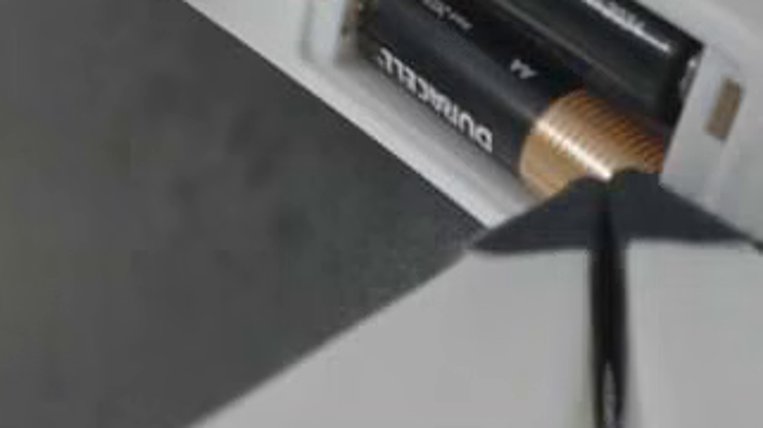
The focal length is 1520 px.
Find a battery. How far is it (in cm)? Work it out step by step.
Pixel: (516, 103)
Edges: (466, 140), (534, 48)
Span in the image = √((534 − 466)² + (140 − 48)²) = 114 px
Real span ≈ 1.4 cm
Distance from the camera = focal length × real span / span in the image = 1520 × 1.4 / 114 = 18.7 cm
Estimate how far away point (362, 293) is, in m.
0.233
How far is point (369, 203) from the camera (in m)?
0.227
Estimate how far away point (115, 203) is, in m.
0.272
